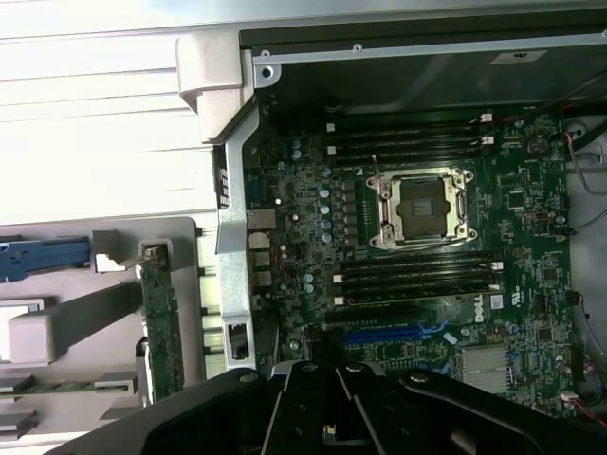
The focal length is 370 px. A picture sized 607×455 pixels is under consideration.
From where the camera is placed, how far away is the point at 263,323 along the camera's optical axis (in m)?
0.311

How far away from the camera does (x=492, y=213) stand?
35.3cm

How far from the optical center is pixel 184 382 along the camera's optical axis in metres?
0.358

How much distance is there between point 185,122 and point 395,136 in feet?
0.668

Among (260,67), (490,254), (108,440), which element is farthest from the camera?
(490,254)

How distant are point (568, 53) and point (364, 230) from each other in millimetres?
196

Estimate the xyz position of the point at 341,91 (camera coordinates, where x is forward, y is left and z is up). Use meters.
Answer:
(0.274, -0.029, 0.104)

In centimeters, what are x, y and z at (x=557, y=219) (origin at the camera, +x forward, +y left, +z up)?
(35.3, -24.3, 1.2)

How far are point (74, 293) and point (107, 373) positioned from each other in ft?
0.280

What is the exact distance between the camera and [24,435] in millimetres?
375

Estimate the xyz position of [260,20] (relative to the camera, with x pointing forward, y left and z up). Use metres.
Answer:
(0.360, 0.041, 0.206)

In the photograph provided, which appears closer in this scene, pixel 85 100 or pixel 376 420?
pixel 376 420

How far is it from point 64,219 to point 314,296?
26.1cm

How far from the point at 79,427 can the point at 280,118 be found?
0.359 metres

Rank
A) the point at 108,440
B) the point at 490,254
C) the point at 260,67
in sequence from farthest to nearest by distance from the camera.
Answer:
1. the point at 490,254
2. the point at 260,67
3. the point at 108,440

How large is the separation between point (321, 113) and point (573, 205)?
25.8 cm

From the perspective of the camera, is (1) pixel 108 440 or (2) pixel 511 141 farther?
(2) pixel 511 141

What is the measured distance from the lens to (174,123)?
36.6 centimetres

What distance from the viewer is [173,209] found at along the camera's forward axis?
1.212 feet

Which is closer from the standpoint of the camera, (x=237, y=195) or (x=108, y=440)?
(x=108, y=440)

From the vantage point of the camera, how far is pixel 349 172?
34.9 centimetres

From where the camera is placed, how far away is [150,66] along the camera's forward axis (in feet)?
1.189

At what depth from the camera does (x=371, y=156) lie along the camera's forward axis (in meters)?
0.347
